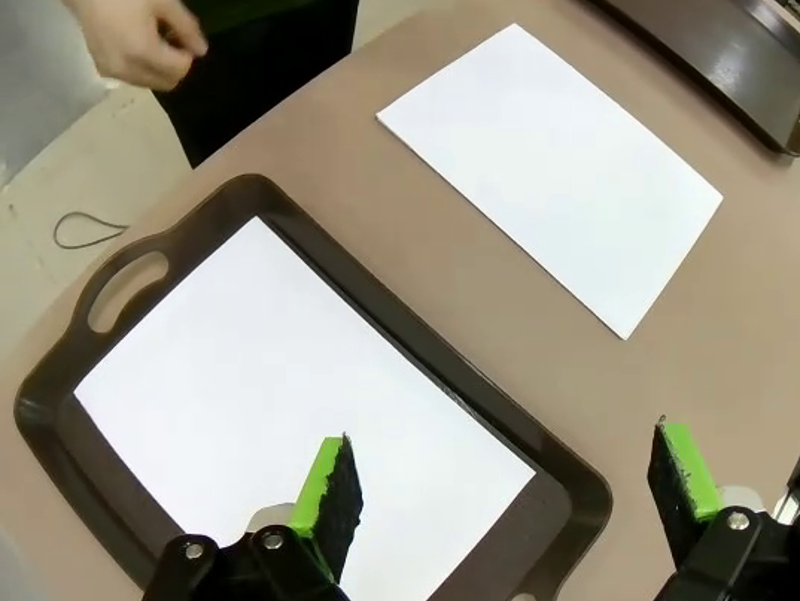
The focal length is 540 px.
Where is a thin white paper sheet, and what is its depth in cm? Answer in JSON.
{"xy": [560, 167], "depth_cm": 49.8}
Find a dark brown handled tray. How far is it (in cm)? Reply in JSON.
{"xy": [726, 36], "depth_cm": 64.6}
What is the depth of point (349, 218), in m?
0.43
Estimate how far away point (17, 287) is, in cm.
113.8
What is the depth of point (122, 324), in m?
0.36
